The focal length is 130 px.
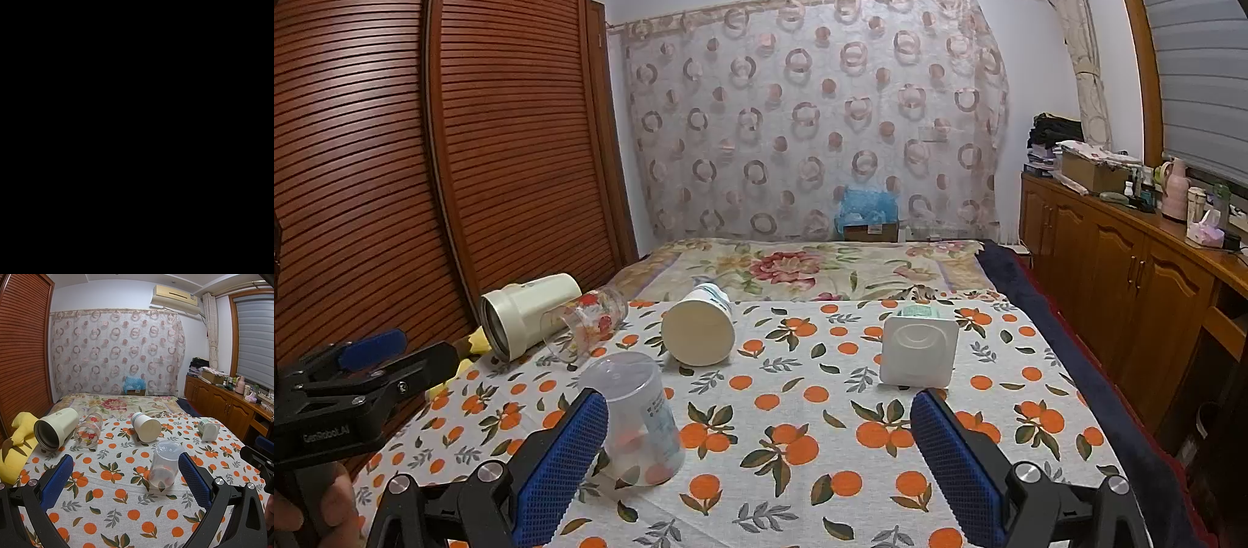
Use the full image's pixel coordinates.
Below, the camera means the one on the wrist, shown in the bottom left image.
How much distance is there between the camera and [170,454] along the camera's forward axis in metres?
0.20

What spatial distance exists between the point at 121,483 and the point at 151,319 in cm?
233.2

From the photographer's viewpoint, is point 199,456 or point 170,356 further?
point 170,356

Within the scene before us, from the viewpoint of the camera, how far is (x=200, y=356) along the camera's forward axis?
2.17 metres

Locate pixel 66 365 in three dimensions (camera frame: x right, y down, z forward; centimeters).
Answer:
(-117.5, -79.2, 188.3)

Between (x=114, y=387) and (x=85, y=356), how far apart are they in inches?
28.49

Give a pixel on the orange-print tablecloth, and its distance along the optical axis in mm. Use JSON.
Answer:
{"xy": [118, 498], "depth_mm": 196}

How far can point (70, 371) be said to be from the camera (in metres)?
1.94

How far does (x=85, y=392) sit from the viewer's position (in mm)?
2135

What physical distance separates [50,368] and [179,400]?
2.11 meters

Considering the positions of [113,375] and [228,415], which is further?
[113,375]

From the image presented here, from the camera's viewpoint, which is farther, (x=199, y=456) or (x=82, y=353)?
(x=82, y=353)

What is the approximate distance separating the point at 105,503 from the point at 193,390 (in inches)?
88.98

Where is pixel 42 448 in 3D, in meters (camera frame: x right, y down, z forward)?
(-0.259, 0.100, 0.279)

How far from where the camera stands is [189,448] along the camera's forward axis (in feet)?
1.11

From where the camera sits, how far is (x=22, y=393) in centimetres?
67.0

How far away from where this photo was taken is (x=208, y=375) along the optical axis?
1.71m

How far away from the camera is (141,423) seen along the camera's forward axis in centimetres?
33.8
